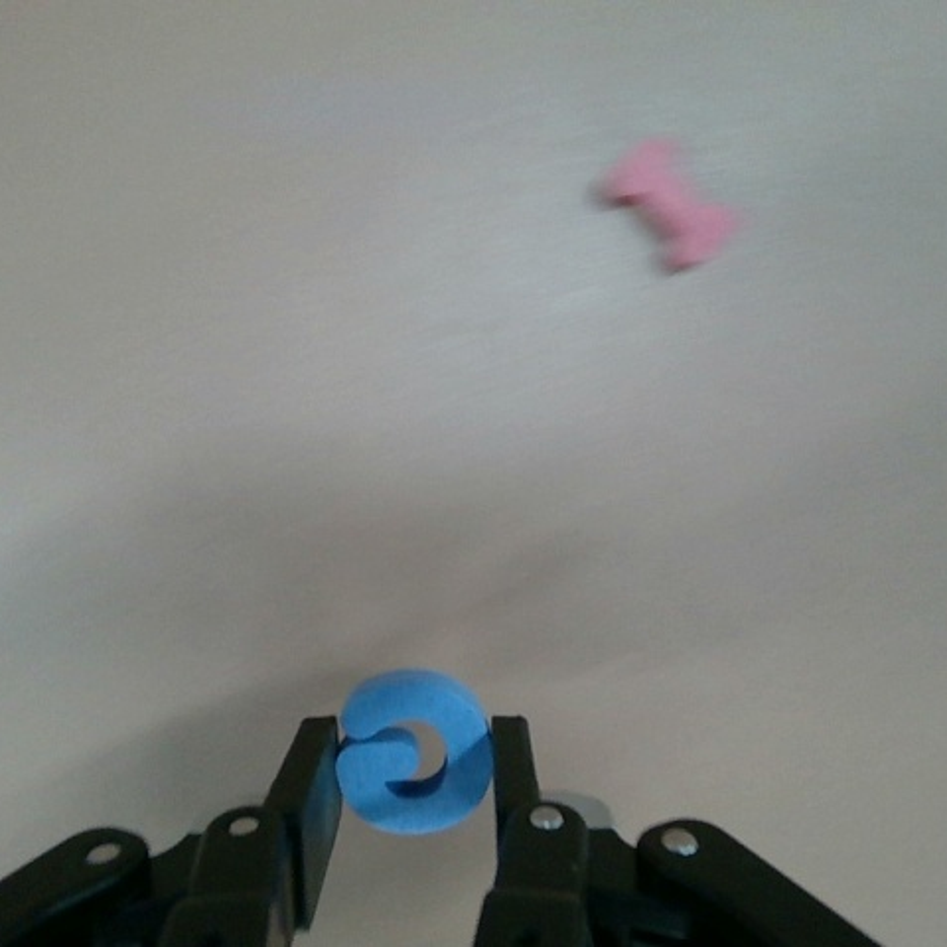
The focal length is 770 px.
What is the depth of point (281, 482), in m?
0.191
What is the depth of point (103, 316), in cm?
18.5
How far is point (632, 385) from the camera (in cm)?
19.2
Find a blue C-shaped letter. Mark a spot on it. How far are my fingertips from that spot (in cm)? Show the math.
Where the fingertips would meet: pixel (414, 754), depth ≈ 16.4 cm
Blue C-shaped letter: pixel (413, 748), depth ≈ 14.9 cm
Forward = object depth - fingertip depth = 14.9 - 16.4 = -1.5 cm
Right of the fingertips ≈ 0.1 cm
Down from the fingertips ≈ -0.7 cm
Total distance = √(forward² + right² + down²) = √((-1.5)² + 0.1² + (-0.7)²) = 1.7 cm
